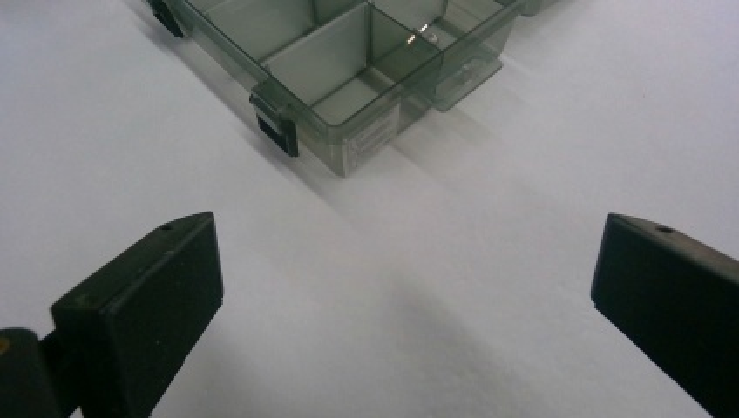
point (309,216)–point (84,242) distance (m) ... 0.104
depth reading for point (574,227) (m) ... 0.173
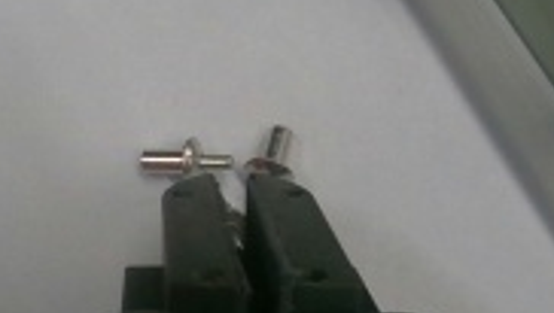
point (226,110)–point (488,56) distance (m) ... 0.051
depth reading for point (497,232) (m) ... 0.125
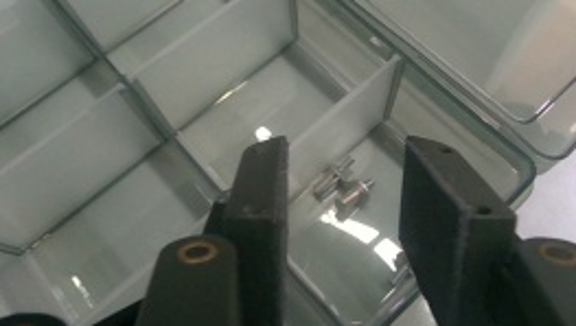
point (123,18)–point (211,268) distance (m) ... 0.148
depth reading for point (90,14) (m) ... 0.173
